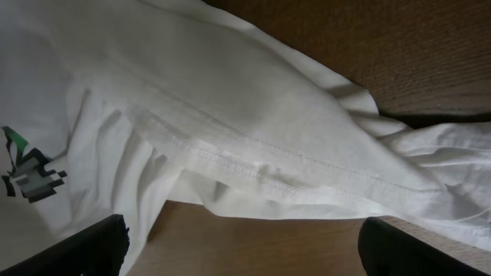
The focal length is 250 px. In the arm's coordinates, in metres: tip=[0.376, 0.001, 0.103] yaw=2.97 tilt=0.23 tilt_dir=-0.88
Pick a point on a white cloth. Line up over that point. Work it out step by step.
White cloth: pixel (210, 121)
Spot straight below the gripper: (265, 154)
Gap right in the image: about -0.039 m
Gap up in the image: about 0.022 m
Image right, in the arm's axes = (cos(yaw), sin(yaw)) = (cos(2.97), sin(2.97)) = (-0.985, 0.171)
Image up, in the arm's axes = (-sin(yaw), cos(yaw)) = (-0.171, -0.985)
Move = gap right * image right + gap up * image up = -0.039 * (-0.985, 0.171) + 0.022 * (-0.171, -0.985) = (0.035, -0.028) m
New position = tip + move = (0.376, 0.001) + (0.035, -0.028) = (0.411, -0.027) m
Length of the move = sqrt(0.035^2 + (-0.028)^2) = 0.045 m
Lined up already (within 0.02 m)? 0.045 >= 0.02, so no
